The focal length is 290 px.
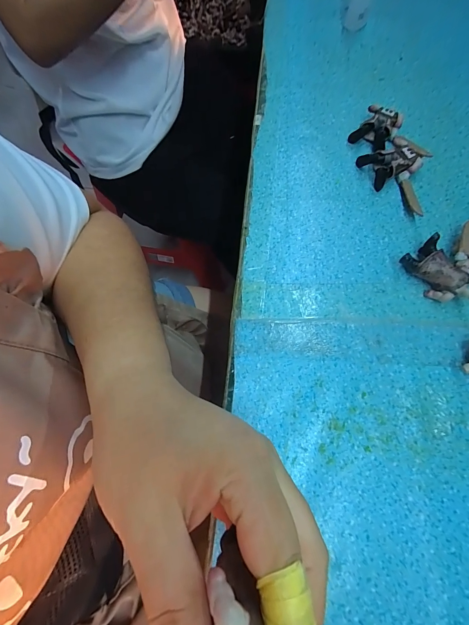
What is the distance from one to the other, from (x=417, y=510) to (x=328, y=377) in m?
0.10

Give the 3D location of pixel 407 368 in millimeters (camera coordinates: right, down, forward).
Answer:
(130, 42, 219)

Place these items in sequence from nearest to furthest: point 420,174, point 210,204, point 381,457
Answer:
point 381,457 < point 420,174 < point 210,204

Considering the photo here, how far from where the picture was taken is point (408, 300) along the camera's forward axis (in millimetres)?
240

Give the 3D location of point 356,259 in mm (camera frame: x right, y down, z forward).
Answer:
(107, -46, 255)

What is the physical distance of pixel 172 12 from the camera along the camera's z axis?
517mm

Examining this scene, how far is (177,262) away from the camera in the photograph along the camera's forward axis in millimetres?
876

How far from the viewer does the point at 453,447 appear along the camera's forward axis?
0.654ft

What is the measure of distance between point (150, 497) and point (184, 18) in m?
1.07

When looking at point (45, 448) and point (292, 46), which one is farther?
point (292, 46)

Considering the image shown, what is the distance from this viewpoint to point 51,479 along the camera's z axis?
0.527 feet

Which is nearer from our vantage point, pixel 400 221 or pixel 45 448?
pixel 45 448

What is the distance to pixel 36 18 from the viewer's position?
1.077 ft

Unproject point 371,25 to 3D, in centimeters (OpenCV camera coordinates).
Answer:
(17.2, -36.1, 36.8)

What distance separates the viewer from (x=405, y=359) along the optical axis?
0.22 meters

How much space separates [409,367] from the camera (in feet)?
0.72

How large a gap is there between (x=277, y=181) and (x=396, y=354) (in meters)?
0.19

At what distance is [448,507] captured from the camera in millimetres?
187

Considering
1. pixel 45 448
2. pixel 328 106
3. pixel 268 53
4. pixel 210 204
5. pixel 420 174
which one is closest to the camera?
pixel 45 448

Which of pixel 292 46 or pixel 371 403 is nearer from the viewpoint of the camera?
pixel 371 403

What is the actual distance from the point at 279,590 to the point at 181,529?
0.04m

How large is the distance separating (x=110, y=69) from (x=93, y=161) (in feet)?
0.47

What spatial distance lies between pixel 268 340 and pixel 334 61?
358 millimetres
